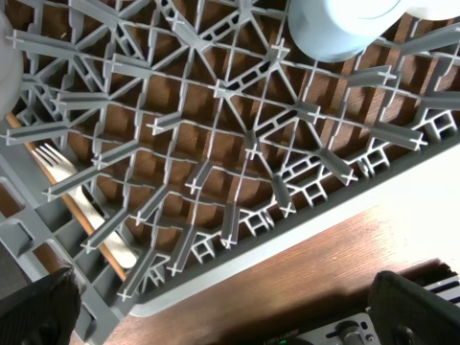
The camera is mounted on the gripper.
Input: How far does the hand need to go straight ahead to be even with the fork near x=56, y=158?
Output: Approx. 22.0 cm.
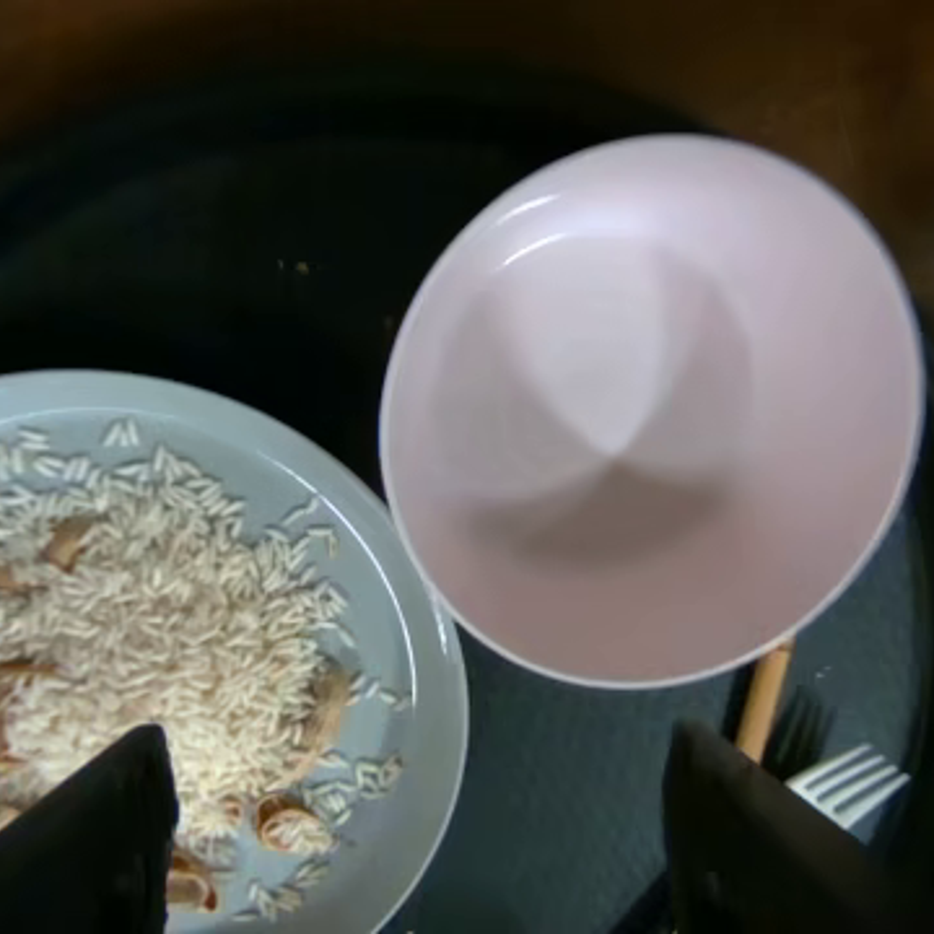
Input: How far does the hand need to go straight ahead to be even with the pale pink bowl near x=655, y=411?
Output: Approx. 14.1 cm.
